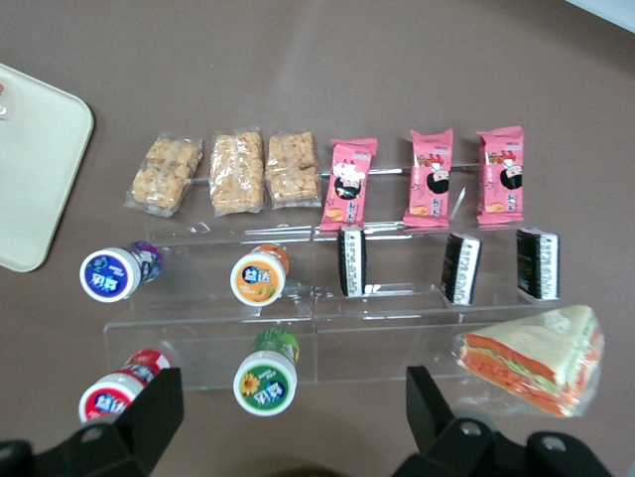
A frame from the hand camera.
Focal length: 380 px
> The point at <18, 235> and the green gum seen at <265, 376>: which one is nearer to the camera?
the green gum seen at <265, 376>
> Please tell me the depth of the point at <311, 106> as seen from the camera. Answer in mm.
about 535 mm
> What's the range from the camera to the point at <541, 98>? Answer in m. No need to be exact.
about 0.53 m
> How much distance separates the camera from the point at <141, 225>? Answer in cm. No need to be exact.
about 55 cm
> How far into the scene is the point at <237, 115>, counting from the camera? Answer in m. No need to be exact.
about 0.54 m
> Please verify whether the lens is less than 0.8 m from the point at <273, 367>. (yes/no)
yes
